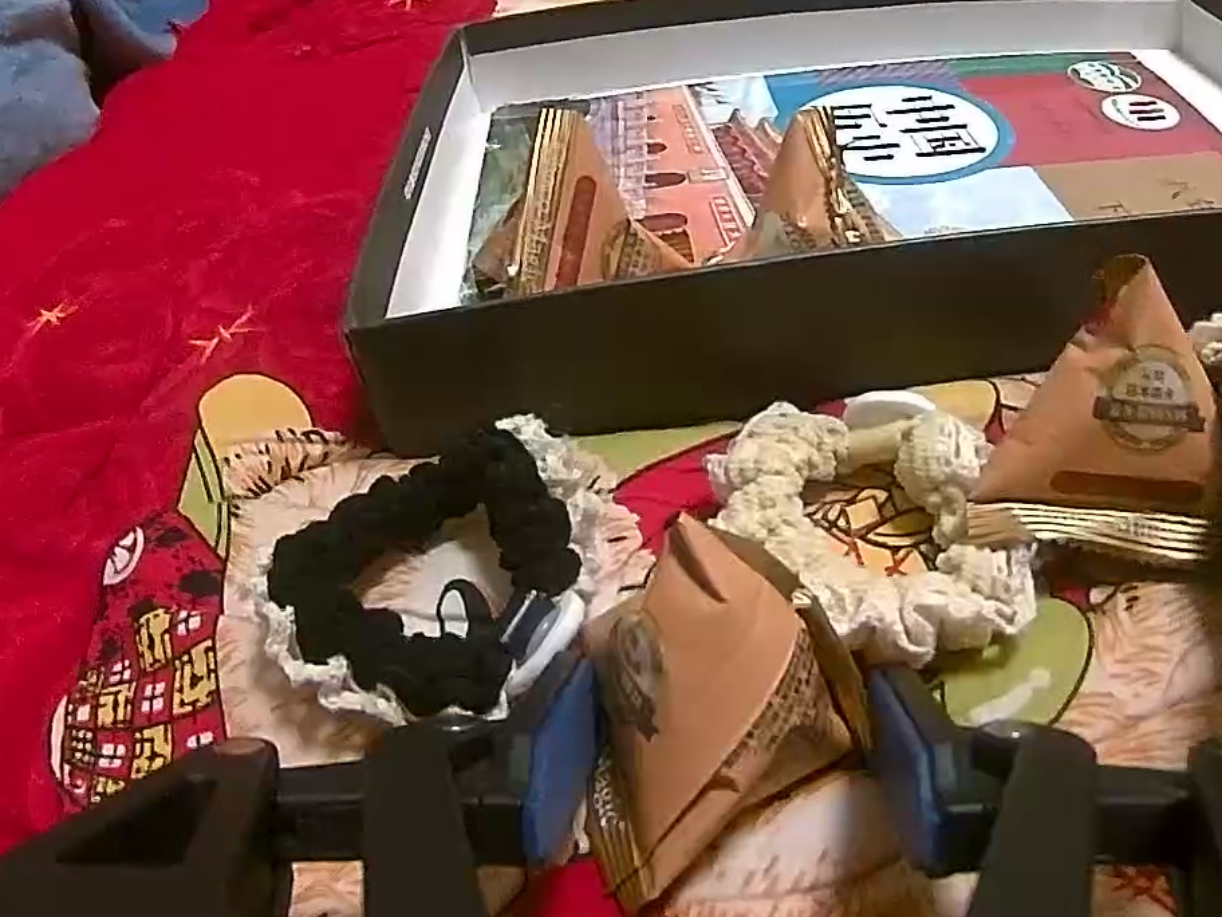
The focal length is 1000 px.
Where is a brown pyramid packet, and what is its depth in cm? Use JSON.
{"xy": [730, 699], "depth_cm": 13.1}
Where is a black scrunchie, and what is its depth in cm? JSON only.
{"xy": [314, 571], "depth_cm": 17.3}
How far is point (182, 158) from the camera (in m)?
0.381
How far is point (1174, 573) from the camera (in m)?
0.182
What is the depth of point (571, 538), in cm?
19.1
